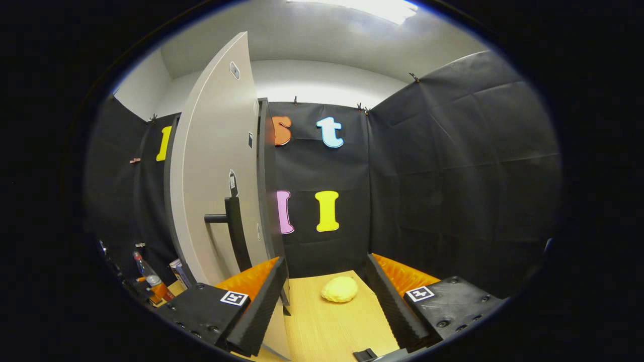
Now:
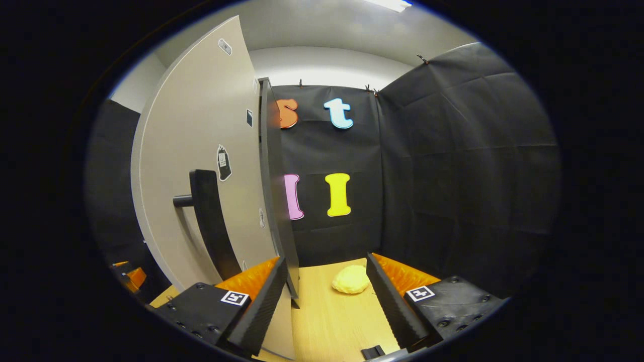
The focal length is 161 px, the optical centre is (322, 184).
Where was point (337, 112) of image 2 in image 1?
[328, 131]
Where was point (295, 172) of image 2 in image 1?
[287, 189]
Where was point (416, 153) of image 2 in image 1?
[402, 172]
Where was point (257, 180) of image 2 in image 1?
[255, 197]
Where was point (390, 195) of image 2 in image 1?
[377, 211]
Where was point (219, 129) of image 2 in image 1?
[228, 154]
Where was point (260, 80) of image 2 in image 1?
[260, 100]
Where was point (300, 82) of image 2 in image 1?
[294, 99]
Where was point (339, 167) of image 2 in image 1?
[328, 185]
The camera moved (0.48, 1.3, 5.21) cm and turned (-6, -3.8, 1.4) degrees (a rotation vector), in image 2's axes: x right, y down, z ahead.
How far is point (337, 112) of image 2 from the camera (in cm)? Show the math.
Same point in image 1: (328, 131)
Lens distortion: too large to triangulate
Depth ~ 116.8 cm
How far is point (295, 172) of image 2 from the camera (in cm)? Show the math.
Same point in image 1: (287, 189)
Lens distortion: small
Without the rotation = (287, 189) rotated by (6, 3.8, -1.4) degrees = (298, 173)
Disparity in x = 298 - 295 = 3 px, too small to triangulate
Depth ~ 107.4 cm
